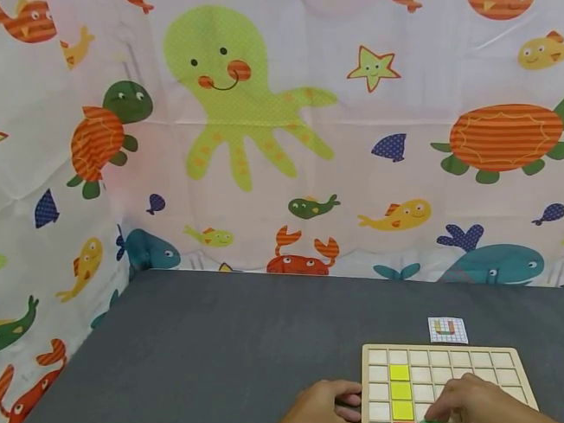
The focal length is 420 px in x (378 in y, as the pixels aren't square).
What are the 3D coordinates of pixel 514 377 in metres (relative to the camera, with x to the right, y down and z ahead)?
(0.314, 0.250, 0.515)

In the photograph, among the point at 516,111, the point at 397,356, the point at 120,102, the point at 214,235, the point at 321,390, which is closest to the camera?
the point at 321,390

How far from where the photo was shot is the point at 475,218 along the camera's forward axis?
2.048 feet

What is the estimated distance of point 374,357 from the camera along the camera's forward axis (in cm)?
57.9

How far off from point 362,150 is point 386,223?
0.480 ft

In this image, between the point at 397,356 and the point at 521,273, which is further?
the point at 521,273

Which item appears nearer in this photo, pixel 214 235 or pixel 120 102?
pixel 120 102

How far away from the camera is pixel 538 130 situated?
0.53m

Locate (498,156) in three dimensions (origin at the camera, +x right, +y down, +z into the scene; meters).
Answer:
(0.305, -0.088, 0.561)

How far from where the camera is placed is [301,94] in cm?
57.9

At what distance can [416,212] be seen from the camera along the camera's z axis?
0.64 m

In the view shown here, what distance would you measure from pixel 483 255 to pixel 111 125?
635mm

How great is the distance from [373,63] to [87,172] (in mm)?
423

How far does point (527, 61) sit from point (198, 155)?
1.549ft

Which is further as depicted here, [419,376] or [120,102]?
[120,102]

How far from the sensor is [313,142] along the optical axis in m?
0.61

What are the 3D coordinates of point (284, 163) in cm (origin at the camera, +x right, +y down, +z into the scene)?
(0.5, -7.9, 64.2)

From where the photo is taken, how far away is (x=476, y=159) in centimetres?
57.0

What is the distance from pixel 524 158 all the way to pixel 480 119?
95 mm

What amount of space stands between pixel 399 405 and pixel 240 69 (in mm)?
527

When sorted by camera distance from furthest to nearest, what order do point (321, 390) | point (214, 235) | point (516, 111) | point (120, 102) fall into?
point (214, 235), point (120, 102), point (516, 111), point (321, 390)

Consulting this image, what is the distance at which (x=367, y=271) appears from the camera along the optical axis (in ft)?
2.40

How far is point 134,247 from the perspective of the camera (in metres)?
0.86
